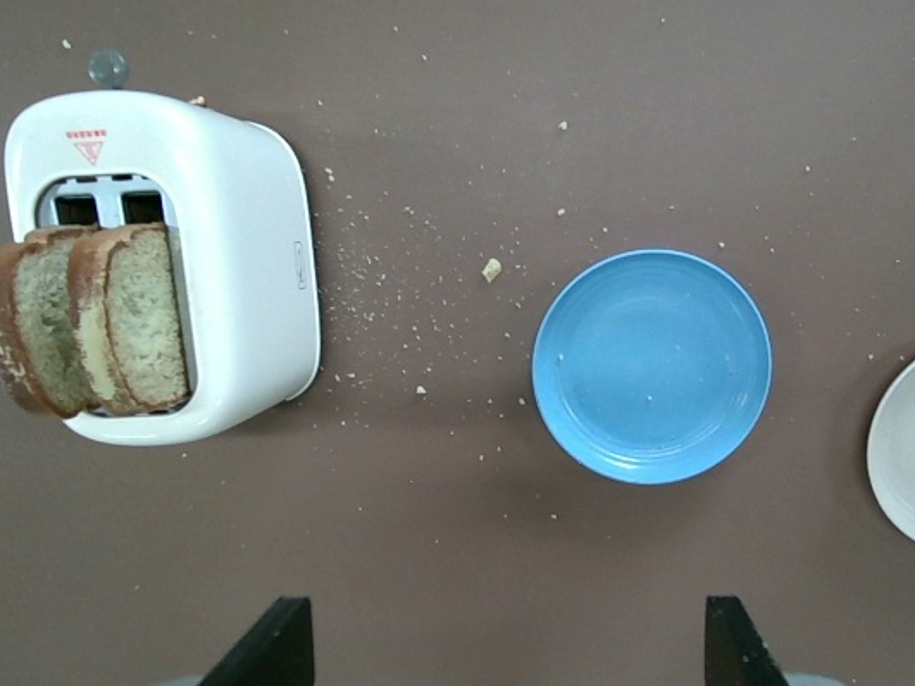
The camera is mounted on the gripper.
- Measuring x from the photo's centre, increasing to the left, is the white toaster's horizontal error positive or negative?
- Positive.
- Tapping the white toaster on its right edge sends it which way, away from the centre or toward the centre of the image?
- Away from the centre.
